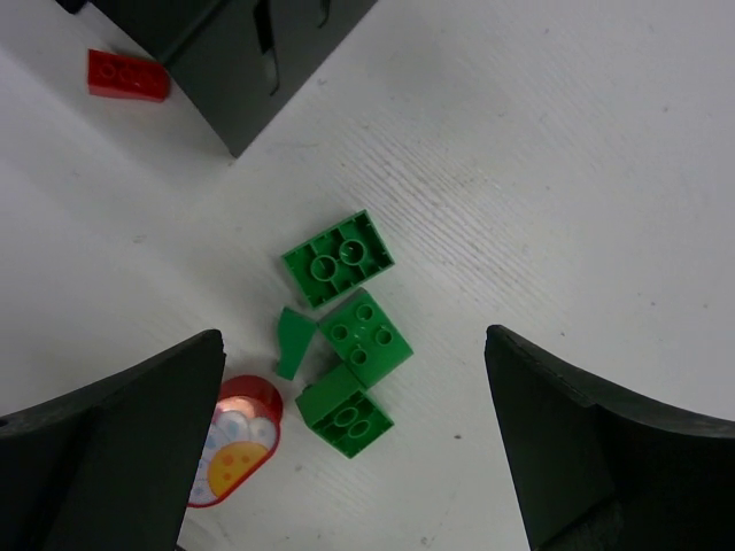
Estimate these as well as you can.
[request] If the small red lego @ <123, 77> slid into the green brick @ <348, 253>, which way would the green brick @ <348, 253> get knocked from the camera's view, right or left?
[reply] Right
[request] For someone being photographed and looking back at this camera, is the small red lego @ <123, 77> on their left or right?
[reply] Right
